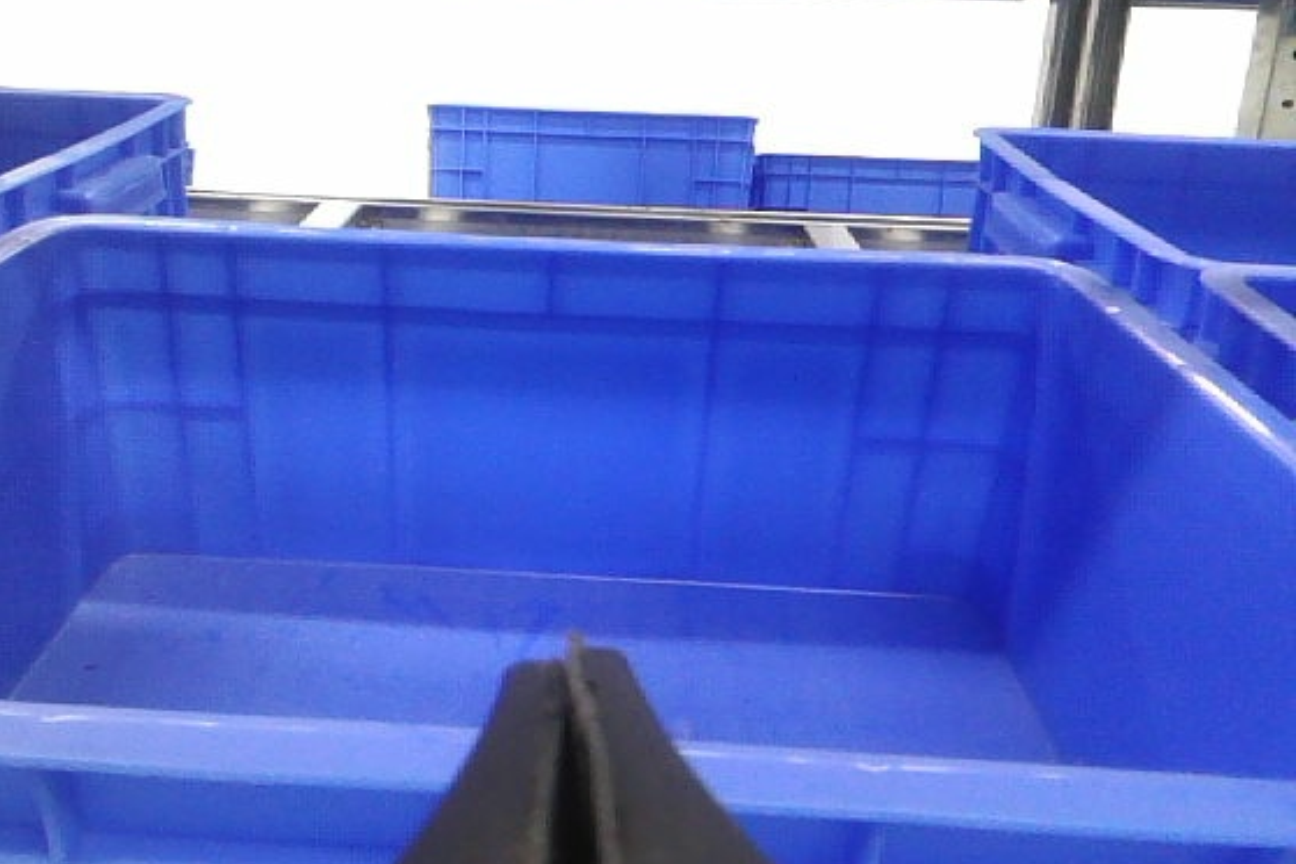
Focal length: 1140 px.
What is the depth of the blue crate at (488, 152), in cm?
150.0
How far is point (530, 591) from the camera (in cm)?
52.2
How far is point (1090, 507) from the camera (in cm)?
42.2
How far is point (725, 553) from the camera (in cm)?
52.3
